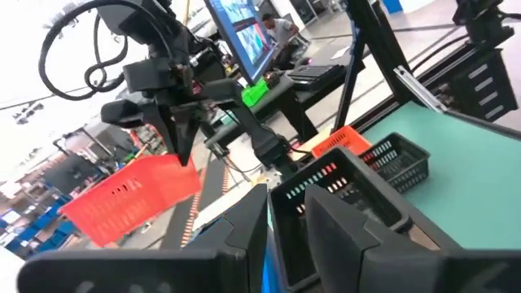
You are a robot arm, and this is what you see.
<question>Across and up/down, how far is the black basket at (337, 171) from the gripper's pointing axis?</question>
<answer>In the end effector's frame, pointing the fingers straight at the black basket at (337, 171) calls for a shift of 0.083 metres to the right and 0.084 metres down.</answer>
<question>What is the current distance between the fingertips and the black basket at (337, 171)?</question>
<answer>The black basket at (337, 171) lies roughly 0.237 metres from the fingertips.</answer>
